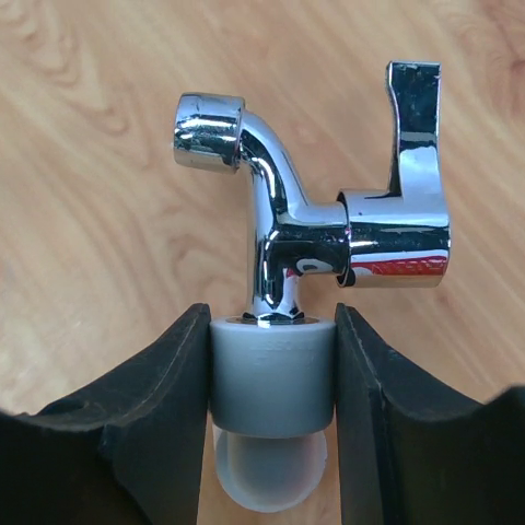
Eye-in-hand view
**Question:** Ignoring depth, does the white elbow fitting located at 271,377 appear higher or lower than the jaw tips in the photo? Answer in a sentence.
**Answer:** In the photo, the white elbow fitting located at 271,377 appears lower than the jaw tips.

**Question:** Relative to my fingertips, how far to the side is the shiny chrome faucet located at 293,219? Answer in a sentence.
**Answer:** I need to move sideways to line up with the shiny chrome faucet located at 293,219, and the move is 1.2 centimetres to the right.

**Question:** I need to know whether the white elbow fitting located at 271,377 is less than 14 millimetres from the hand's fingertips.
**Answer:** No

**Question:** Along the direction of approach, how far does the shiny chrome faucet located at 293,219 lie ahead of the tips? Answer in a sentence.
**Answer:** Counting only the direction the gripper points, the shiny chrome faucet located at 293,219 is ahead of the jaw tips by 0.8 centimetres.

